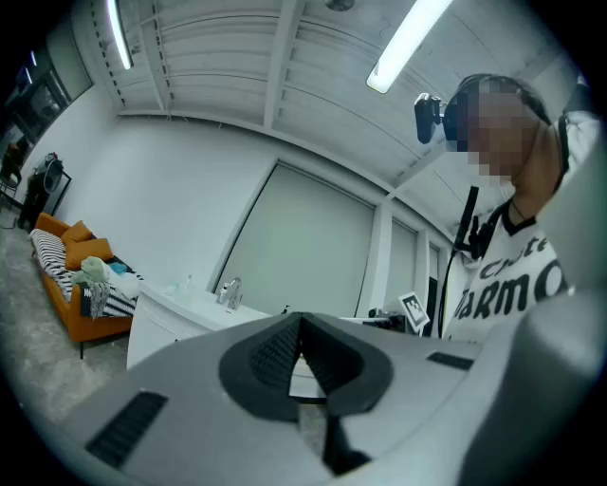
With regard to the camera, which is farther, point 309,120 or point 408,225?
point 408,225

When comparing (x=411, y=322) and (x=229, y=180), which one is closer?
(x=411, y=322)

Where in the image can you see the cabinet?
[157, 327]

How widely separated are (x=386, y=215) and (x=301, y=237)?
4.181 feet

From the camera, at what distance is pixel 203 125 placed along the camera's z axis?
1.46 metres

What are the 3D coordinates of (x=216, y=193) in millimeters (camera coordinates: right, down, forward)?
(-846, -500, 1276)

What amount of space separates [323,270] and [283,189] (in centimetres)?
107.0

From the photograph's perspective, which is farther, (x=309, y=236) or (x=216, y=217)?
(x=309, y=236)

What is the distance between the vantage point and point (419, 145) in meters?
1.20

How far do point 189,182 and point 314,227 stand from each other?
1.47m

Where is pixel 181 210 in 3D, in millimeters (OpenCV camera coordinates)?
(-1153, -315, 1130)

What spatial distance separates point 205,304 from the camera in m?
0.87

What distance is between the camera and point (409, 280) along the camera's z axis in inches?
72.99

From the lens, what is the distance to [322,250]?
5.234 feet

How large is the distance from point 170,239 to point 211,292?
62.9 centimetres

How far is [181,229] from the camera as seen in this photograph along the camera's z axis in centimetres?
109.1

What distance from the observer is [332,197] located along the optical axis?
1.83m

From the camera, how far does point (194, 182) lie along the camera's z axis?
1235mm
